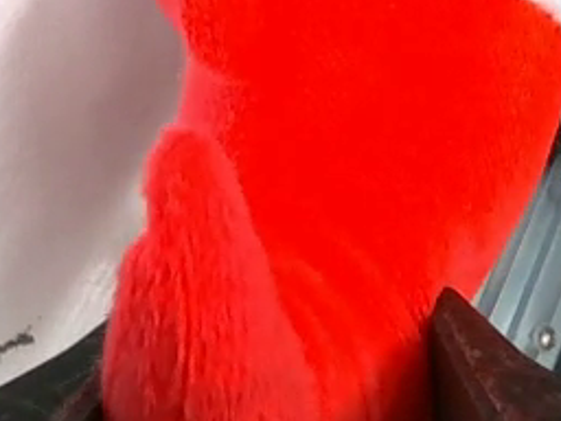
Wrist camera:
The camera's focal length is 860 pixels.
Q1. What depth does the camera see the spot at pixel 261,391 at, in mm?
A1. About 103 mm.

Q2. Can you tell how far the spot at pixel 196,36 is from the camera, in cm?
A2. Maybe 13.9 cm.

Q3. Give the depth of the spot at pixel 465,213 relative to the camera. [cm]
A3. Roughly 14.0 cm.

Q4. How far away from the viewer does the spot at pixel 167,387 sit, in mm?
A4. I'd say 97 mm.

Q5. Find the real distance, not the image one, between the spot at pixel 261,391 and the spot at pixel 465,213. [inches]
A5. approx 2.1 in

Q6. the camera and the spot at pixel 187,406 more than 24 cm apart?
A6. No.

